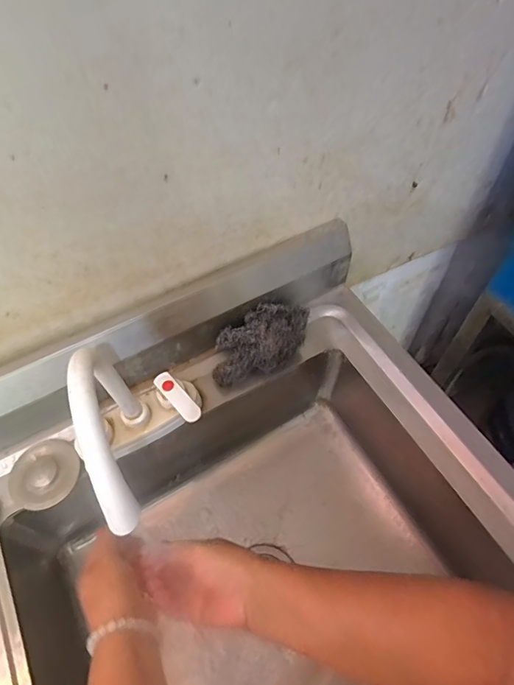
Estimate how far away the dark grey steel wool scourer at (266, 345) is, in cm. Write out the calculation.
Endpoints: (212, 377), (308, 309)
True size ≈ 16.4 cm
Apparent size = √((308 - 212)² + (377 - 309)²) = 118 px
Focal length ≈ 440 px
Distance = focal length × true size / apparent size = 440 × 16.4 / 118 = 61.2 cm
